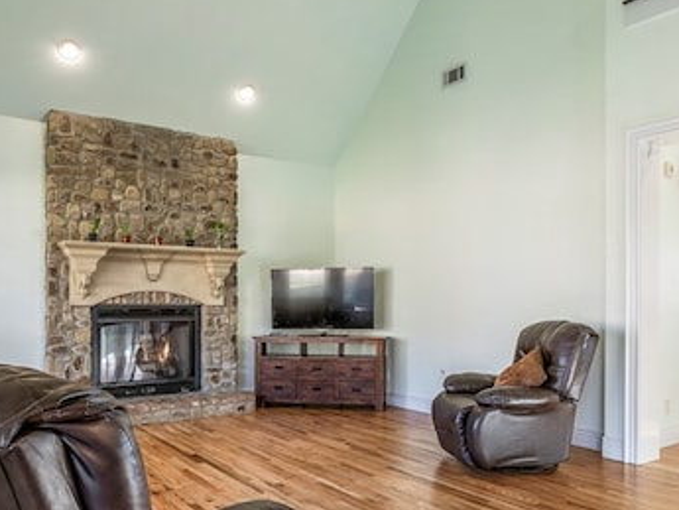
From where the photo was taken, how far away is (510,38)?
18.0 ft

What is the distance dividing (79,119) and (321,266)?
3102 mm

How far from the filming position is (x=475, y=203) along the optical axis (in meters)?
5.77

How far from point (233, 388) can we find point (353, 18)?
4.12 metres

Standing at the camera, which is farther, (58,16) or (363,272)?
(363,272)

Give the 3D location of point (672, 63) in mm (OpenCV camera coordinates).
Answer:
(2227, -1266, 4222)

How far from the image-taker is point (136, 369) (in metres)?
6.23

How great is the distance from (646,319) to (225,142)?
15.5ft

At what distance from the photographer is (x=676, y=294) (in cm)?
487

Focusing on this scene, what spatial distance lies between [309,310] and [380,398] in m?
1.26

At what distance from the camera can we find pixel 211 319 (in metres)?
6.73

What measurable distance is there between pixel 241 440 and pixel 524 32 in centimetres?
418

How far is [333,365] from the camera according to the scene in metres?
6.39

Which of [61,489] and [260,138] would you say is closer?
[61,489]

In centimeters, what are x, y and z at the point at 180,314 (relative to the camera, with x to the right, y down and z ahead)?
(-171, 65, 652)

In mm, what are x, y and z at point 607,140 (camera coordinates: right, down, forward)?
(1990, -836, 4642)

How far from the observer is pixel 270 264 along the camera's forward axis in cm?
735

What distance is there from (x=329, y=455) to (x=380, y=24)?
4455 mm

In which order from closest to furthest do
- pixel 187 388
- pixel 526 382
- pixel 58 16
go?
1. pixel 526 382
2. pixel 58 16
3. pixel 187 388

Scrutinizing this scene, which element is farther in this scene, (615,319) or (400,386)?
(400,386)

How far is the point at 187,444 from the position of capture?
486 centimetres

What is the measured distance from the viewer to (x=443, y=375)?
19.7 ft

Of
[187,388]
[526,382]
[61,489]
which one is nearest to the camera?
[61,489]
